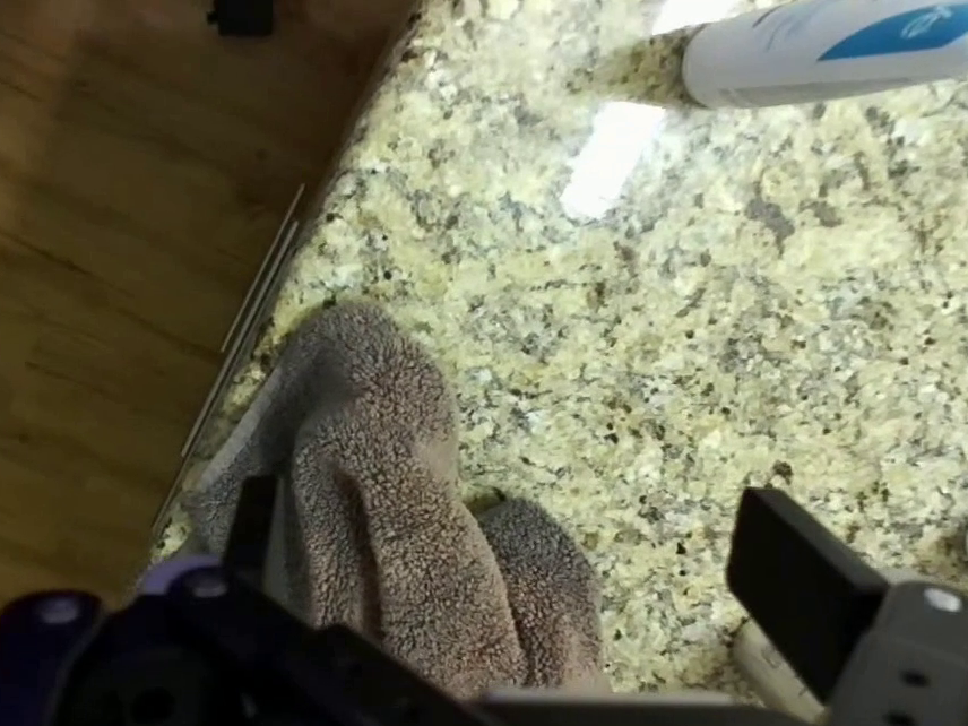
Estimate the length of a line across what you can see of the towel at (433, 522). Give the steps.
Physical span ≈ 19.9 cm
Edge pixels: (250, 404), (599, 630)
Span in the image = √((599 - 250)² + (630 - 404)²) = 416 px
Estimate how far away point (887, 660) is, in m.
0.092
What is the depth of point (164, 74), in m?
1.150
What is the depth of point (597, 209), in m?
0.386
